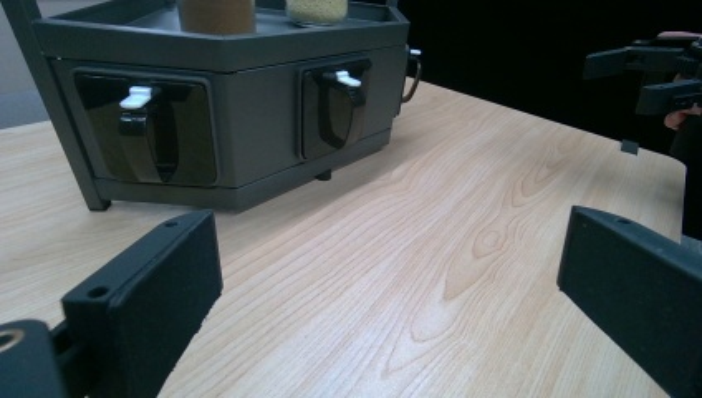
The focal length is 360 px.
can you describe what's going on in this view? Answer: a dark angular rack with black drawer-like fronts and white-tipped handles sits on a light wood-grain table, with a couple of containers on top. two dark gripper jaws are open in the foreground. another dark gripper-like device pokes in at the upper right, against a black background.
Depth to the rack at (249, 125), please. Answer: That's 284 mm.
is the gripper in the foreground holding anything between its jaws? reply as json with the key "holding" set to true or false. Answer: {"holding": false}
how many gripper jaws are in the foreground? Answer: there are two, one on each side.
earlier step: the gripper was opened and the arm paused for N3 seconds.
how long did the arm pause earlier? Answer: N3 seconds
